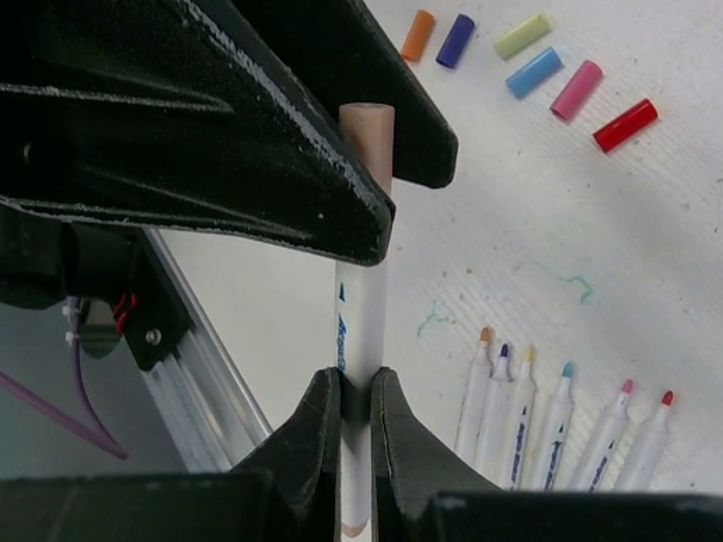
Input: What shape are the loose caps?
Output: Small cylinders
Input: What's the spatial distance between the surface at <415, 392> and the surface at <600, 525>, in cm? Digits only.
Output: 31.4
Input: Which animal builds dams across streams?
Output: Beavers build dams across streams using branches and mud.
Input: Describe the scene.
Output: Black gripper fingers hold a white marker with a brownish cap above a white surface. Several uncapped markers lie in a row on the surface, with loose colored caps farther up. A metal rail and a purple cable are visible at the left.
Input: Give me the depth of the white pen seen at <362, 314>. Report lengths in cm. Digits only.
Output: 13.1
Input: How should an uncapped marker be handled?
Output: Hold it by its white barrel and keep the inked tip from touching anything you don't want marked.
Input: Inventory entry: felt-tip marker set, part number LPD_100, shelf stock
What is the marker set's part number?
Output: The part number is LPD_100.
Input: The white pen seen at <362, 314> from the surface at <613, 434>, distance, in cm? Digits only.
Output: 20.1
